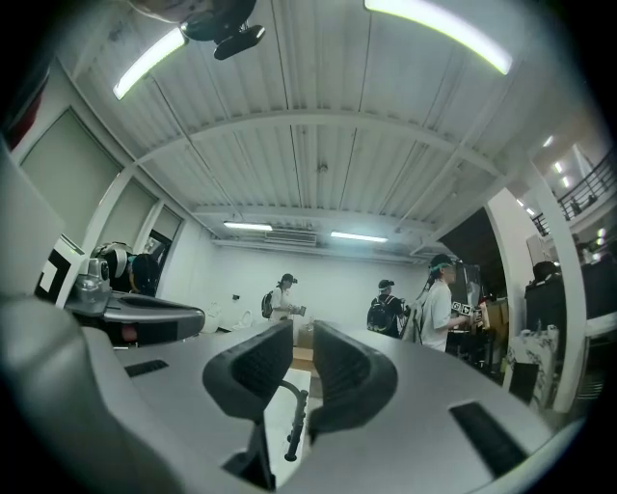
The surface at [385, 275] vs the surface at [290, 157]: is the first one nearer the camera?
no
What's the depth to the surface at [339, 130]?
1.31 m
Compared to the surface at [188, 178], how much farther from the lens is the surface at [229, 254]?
1.95 m
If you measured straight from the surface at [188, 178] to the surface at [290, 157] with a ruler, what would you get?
2.05 m
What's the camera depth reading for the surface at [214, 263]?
3.99 m
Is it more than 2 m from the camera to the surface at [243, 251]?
yes
